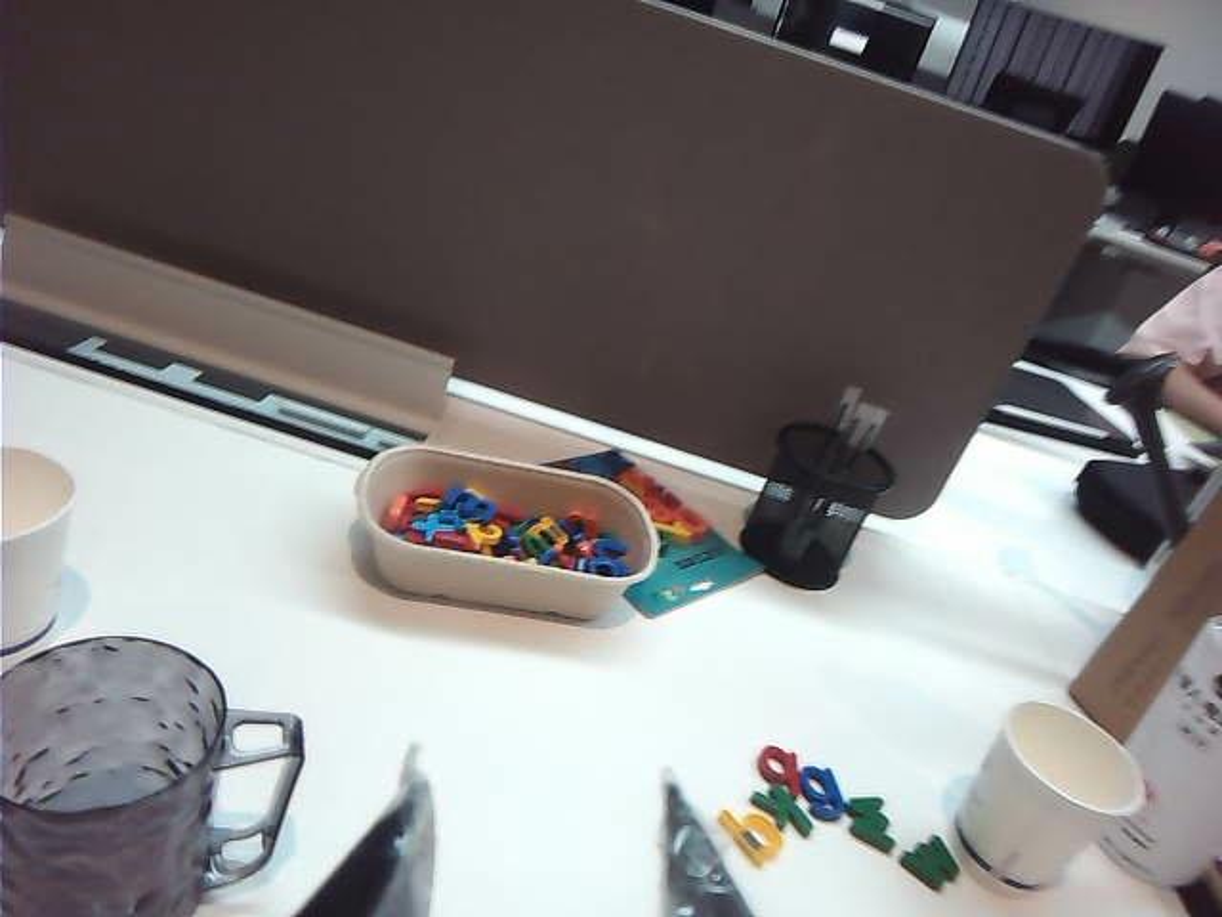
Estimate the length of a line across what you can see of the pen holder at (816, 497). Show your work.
Actual span ≈ 10.6 cm
Edge pixels: (774, 576), (838, 455)
Span in pixels = √((838 − 774)² + (576 − 455)²) = 137 px
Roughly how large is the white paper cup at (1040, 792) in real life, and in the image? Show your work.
Actual span ≈ 9.7 cm
Edge pixels: (973, 860), (1103, 731)
Span in pixels = √((1103 − 973)² + (860 − 731)²) = 183 px
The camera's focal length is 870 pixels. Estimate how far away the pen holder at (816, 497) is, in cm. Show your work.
Distance from the camera = focal length × actual span / span in pixels = 870 × 10.6 / 137 = 67.3 cm
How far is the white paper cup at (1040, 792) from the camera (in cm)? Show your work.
Distance from the camera = focal length × actual span / span in pixels = 870 × 9.7 / 183 = 46.1 cm
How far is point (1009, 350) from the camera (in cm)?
66.0
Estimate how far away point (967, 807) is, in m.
0.472
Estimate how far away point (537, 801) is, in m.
0.427
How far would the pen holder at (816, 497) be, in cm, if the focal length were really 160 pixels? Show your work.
Distance from the camera = focal length × actual span / span in pixels = 160 × 10.6 / 137 = 12.4 cm
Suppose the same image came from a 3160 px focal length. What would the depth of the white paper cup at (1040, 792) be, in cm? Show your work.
Distance from the camera = focal length × actual span / span in pixels = 3160 × 9.7 / 183 = 167.5 cm
